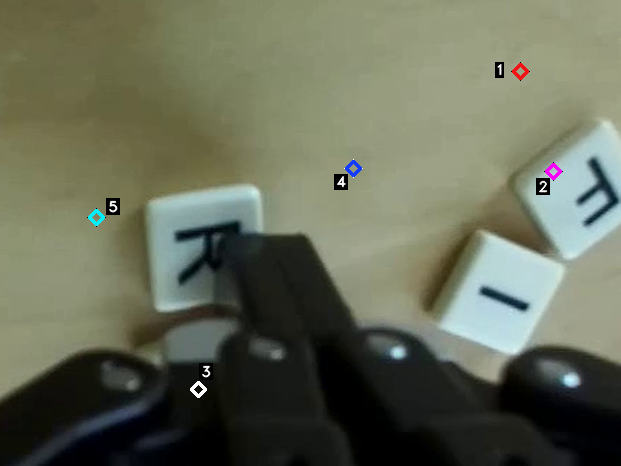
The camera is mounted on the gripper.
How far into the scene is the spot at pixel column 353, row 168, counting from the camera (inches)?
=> 7.0
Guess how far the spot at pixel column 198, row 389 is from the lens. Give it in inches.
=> 5.1
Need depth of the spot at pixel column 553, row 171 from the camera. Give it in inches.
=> 7.5
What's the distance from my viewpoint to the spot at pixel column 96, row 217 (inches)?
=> 6.4
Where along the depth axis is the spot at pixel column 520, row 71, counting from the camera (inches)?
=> 7.3
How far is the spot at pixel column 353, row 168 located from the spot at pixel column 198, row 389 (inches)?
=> 2.4
